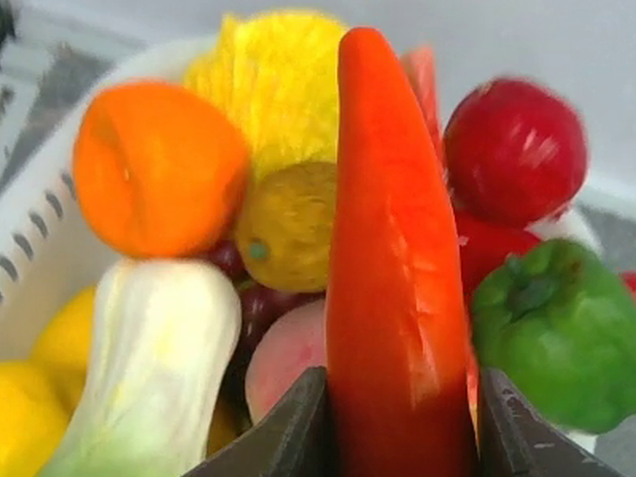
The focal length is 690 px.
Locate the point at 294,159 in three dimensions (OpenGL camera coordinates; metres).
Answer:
(-0.009, 0.033, -0.305)

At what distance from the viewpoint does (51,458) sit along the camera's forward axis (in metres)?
0.241

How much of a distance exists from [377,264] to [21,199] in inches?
9.36

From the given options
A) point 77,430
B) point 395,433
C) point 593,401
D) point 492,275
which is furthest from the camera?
point 492,275

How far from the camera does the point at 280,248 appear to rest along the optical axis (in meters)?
0.276

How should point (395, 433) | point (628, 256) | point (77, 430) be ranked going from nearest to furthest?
point (395, 433) < point (77, 430) < point (628, 256)

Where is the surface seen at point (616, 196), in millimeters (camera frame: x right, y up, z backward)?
(264, 38, -583)

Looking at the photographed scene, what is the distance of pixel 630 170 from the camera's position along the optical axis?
0.568 meters

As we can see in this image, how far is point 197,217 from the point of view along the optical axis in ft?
0.965

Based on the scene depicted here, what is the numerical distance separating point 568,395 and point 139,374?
16.4 centimetres

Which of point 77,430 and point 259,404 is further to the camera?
point 259,404

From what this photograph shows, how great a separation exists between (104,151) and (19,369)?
9.4 centimetres

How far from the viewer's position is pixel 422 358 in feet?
0.390

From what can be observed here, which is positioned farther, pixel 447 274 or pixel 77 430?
pixel 77 430

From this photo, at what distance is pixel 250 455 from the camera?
9.5cm

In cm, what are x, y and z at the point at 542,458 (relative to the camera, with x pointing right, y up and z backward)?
(3.0, -3.0, -8.8)

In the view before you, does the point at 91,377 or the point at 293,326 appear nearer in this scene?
the point at 91,377

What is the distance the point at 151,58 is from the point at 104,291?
5.45 inches

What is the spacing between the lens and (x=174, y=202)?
0.290 metres

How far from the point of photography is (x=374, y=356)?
0.121 meters

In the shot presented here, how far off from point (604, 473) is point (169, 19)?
1.686 ft

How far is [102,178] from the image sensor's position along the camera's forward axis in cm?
30.2

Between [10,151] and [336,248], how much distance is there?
0.428m
